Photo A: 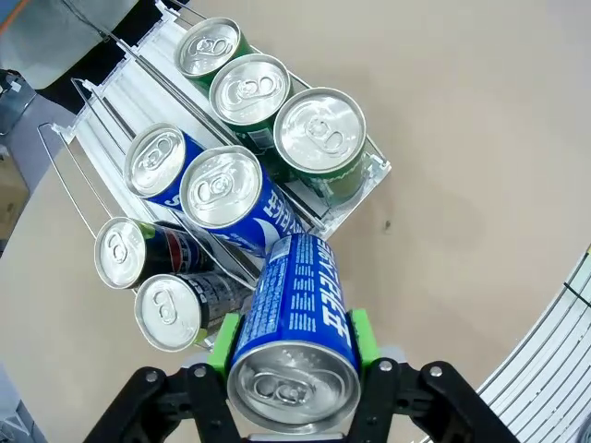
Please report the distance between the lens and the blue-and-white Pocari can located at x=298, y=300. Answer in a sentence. I'd estimate 13.2 centimeters.
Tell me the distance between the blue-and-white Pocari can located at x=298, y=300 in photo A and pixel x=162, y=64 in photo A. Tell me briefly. Around 38.1 centimeters.
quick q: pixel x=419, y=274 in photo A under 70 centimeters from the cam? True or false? true
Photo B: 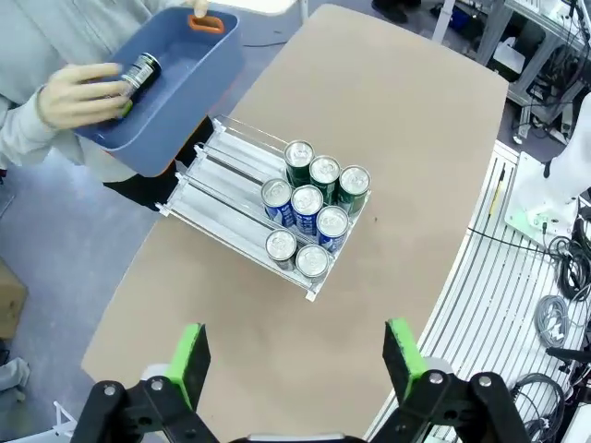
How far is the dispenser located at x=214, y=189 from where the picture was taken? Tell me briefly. Depth: 69.4 centimeters.
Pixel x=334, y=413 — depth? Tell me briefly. Maybe 56.1 centimeters.
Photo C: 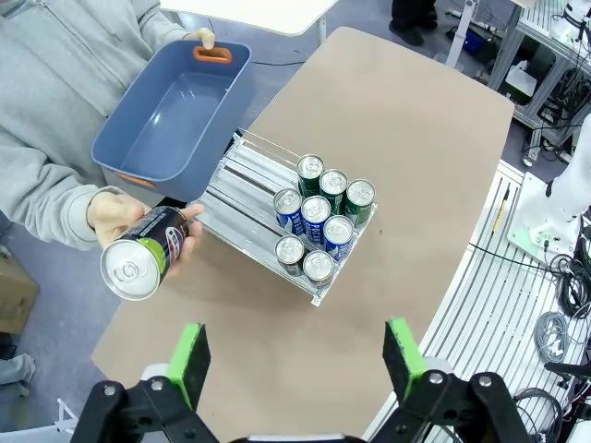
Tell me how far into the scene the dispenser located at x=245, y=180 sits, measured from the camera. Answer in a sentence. The depth is 75.9 centimeters.
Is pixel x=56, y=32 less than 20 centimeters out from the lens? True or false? false
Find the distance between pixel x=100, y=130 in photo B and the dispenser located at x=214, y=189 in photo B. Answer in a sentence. I get 27.9 centimeters.
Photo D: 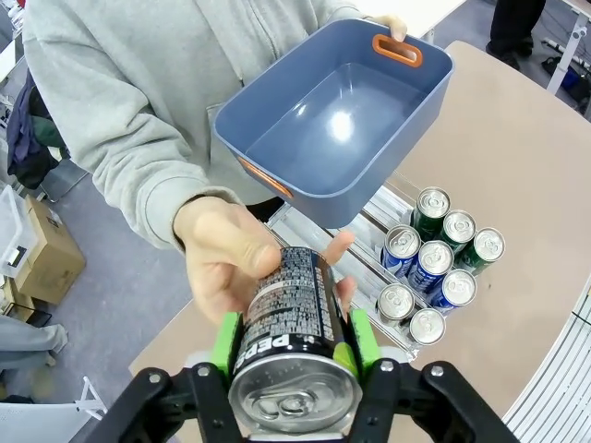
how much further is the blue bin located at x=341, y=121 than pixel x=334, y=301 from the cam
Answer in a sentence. It's 30.8 centimeters deeper.
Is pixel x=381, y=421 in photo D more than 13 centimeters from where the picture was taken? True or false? false
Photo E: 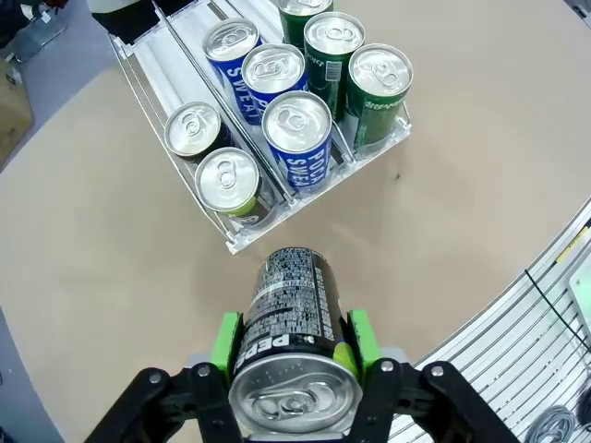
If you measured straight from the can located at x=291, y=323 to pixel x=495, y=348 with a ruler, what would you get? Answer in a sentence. I'd say 49.6 centimeters.
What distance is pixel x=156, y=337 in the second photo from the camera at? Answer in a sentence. It's 62.0 centimeters away.
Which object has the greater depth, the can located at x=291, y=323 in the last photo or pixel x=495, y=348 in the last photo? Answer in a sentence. Pixel x=495, y=348 in the last photo sits farther back.
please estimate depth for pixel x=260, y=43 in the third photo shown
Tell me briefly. 219.3 centimeters or so.
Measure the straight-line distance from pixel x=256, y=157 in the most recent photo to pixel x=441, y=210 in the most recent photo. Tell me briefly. Straight line: 22.3 centimeters.
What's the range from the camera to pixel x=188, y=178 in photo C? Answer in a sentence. I'd estimate 47.0 centimeters.
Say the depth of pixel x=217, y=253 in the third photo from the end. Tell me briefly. Close to 70.9 centimeters.
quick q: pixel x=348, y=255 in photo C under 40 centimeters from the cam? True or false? false
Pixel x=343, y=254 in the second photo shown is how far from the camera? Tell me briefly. Estimated at 64.7 centimeters.
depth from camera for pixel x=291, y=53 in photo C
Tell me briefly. Estimated at 212.3 centimeters.
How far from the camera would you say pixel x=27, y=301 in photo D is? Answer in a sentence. That's 152.3 centimeters.
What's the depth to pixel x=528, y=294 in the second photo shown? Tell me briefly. Somewhere near 71.7 centimeters.
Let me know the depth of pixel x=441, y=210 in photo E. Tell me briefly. Depth: 36.0 centimeters.
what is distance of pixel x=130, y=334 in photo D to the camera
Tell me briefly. About 155.7 centimeters.
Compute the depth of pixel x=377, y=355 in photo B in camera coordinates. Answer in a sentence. I'd say 58.9 centimeters.
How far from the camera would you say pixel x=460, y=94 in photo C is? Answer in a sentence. It's about 80.5 centimeters away.
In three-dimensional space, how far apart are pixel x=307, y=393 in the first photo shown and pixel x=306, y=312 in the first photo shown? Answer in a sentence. The distance is about 3.1 centimeters.
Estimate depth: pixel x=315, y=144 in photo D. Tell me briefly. Close to 44.8 centimeters.
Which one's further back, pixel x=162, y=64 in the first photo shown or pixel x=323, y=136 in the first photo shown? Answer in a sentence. I think pixel x=162, y=64 in the first photo shown.
